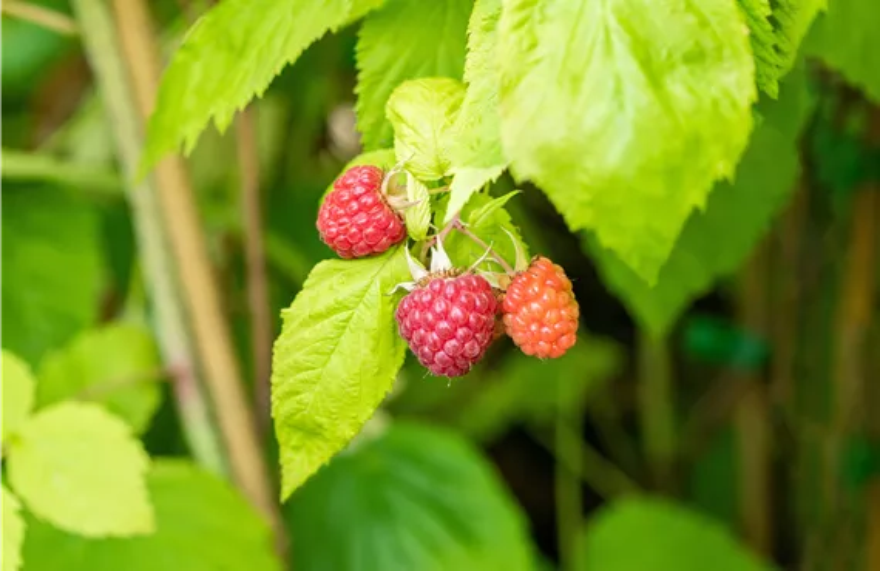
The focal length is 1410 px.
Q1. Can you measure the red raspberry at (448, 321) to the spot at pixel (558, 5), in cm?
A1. 6.1 cm.

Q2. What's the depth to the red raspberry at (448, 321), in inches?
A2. 10.2 in.

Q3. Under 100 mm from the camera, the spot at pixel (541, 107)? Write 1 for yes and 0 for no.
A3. 0

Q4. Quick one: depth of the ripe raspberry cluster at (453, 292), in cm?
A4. 26.2 cm.

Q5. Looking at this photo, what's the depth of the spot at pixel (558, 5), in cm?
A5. 23.6 cm.

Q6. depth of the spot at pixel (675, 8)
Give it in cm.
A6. 23.7 cm.

